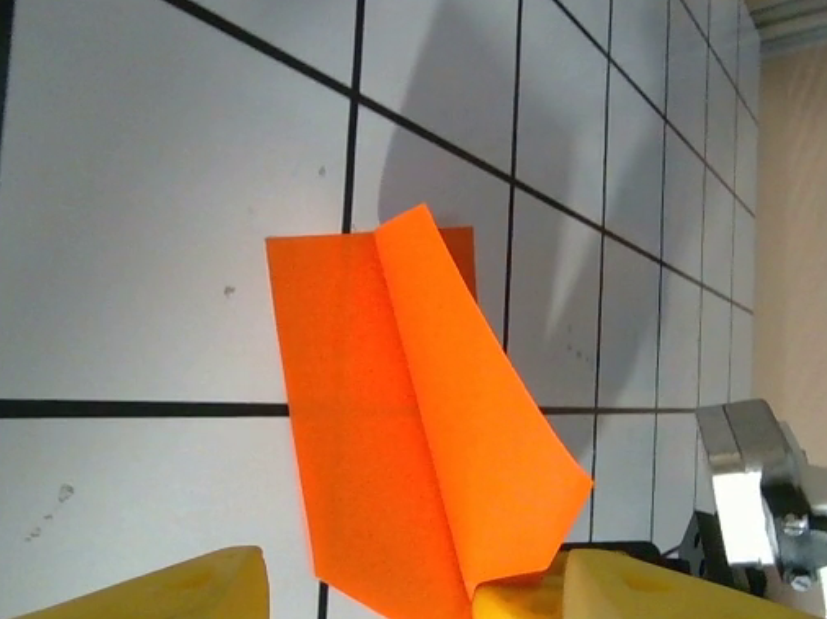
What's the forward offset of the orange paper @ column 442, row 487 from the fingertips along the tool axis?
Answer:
11.5 centimetres
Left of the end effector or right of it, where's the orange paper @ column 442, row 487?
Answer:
right
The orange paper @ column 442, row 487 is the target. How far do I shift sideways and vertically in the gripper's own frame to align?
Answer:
right by 1.1 centimetres / down by 7.5 centimetres
